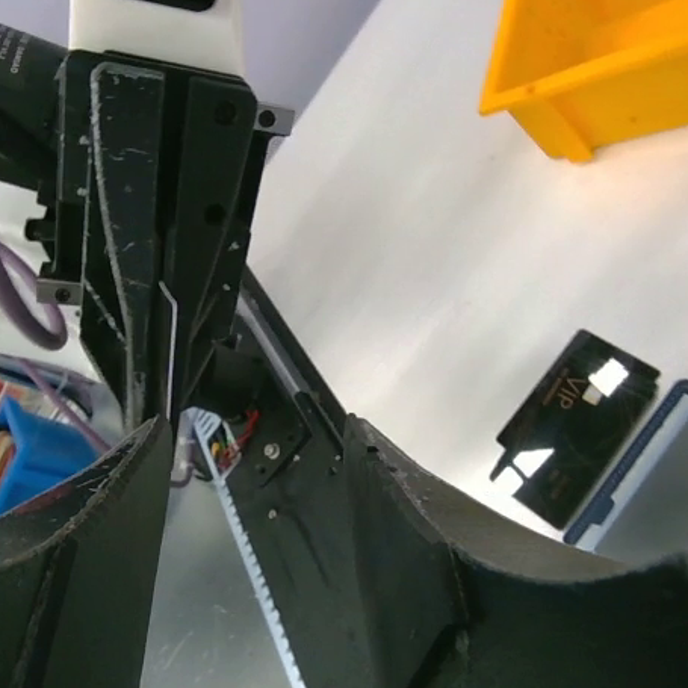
Q: Toward which side edge of the image should the black card @ (581,413) be moved to line up with the gripper?
A: left
Q: To come in line with the gripper, should the orange bin @ (598,65) be moved right or left in this photo?
A: left
Q: Against the orange bin @ (598,65), is the black card @ (581,413) down or up in the picture?
A: down
Q: Say the robot moves its gripper 4.3cm forward in the direction it's pointing. Would the fingertips end up short of where they'd be level with the black card @ (581,413)? Write 1 for yes and 0 for no.
A: 1
